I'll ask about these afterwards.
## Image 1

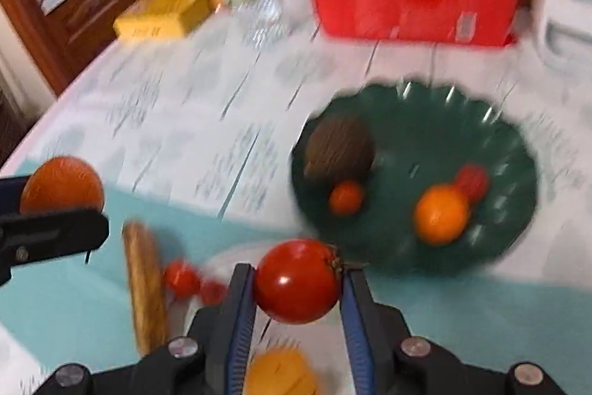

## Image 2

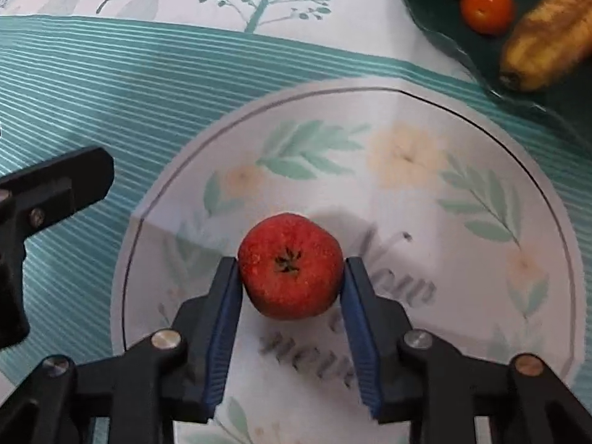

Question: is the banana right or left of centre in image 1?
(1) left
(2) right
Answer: (1) left

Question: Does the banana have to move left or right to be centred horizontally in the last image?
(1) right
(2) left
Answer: (2) left

